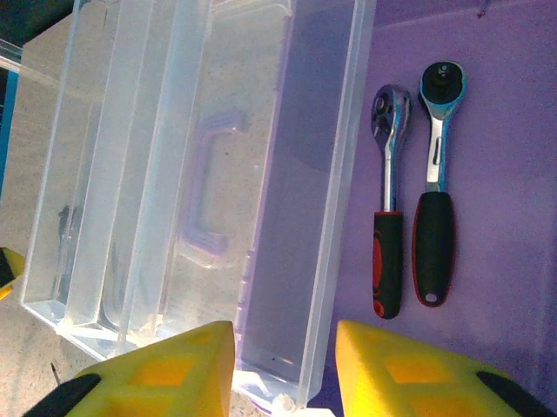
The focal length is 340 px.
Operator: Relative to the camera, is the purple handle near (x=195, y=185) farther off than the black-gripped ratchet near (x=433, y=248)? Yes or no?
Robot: Yes.
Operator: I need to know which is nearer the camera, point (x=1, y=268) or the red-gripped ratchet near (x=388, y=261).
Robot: red-gripped ratchet near (x=388, y=261)
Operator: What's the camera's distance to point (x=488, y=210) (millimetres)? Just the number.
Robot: 199
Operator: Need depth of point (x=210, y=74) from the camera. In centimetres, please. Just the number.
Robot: 34.5
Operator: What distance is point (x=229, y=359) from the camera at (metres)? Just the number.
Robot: 0.086
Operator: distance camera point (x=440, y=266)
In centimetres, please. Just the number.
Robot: 19.5
